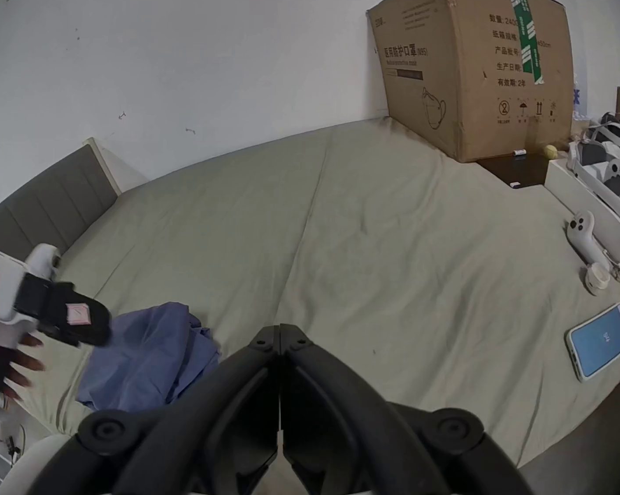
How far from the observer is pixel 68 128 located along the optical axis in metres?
0.85

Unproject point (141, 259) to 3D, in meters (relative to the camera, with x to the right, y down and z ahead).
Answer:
(-0.409, 0.038, 0.518)

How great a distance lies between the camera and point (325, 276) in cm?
37.8

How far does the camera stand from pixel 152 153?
104.4cm

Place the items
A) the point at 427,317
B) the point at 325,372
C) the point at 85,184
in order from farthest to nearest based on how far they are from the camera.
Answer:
1. the point at 85,184
2. the point at 427,317
3. the point at 325,372

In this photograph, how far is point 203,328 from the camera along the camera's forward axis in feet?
1.09

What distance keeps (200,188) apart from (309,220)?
0.49m

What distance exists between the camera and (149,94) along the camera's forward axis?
85.3 cm

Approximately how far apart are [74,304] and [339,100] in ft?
3.77

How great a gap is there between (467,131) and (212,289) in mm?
685

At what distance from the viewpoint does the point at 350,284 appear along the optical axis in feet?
1.18

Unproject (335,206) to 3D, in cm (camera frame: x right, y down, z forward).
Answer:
(5.5, -8.4, 51.3)

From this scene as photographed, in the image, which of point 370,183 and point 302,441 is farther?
point 370,183

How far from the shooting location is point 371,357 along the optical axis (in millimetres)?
270

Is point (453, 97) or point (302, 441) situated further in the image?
point (453, 97)

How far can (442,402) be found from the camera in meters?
0.21

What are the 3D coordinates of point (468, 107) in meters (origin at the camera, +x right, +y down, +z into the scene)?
(0.404, -0.326, 0.472)

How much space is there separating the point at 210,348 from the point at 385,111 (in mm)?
1161

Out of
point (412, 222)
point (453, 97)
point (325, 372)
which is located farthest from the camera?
point (453, 97)

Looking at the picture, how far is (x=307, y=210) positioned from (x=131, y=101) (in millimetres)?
1111

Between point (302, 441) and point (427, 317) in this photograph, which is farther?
point (427, 317)

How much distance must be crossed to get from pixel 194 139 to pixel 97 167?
23.62 inches

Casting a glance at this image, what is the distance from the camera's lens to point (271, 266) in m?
0.42
